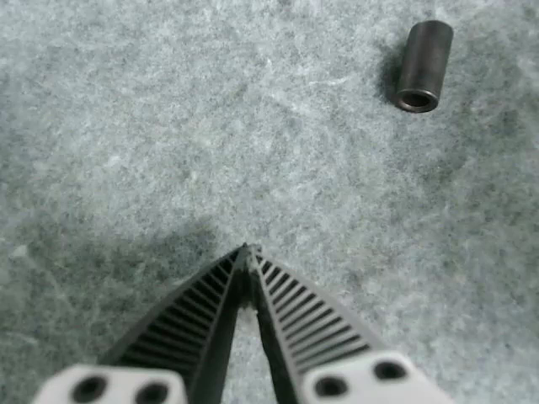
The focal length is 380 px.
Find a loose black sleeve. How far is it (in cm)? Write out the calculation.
Location: (423, 66)
Edges: (412, 112), (434, 20)
Apparent size = √((434 - 412)² + (112 - 20)²) = 95 px
Actual size ≈ 3.7 cm
Depth = focal length · actual size / apparent size = 380 · 3.7 / 95 = 14.8 cm
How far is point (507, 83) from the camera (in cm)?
16.3
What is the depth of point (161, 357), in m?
0.082
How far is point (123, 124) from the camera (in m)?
0.162
